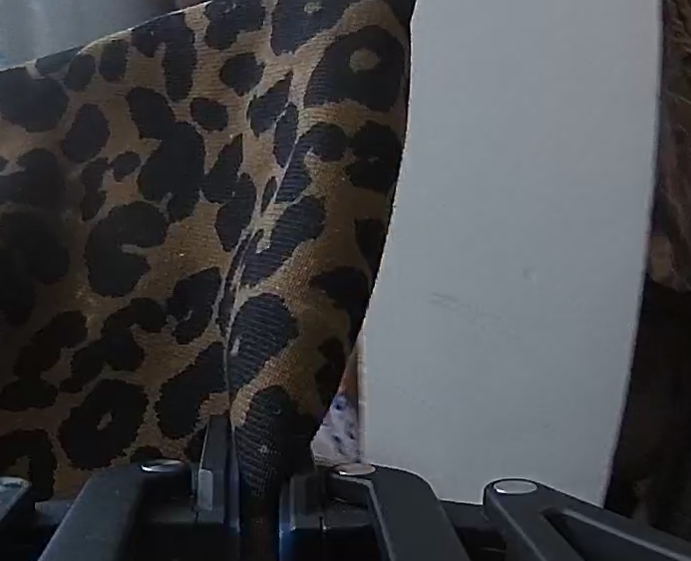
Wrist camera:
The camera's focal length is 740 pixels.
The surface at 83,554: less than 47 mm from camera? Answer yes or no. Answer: No.
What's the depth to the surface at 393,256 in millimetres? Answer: 592 mm.
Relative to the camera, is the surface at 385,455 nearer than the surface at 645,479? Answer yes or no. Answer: Yes.
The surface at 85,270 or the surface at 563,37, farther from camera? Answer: The surface at 563,37.
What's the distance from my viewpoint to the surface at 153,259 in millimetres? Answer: 174 mm.
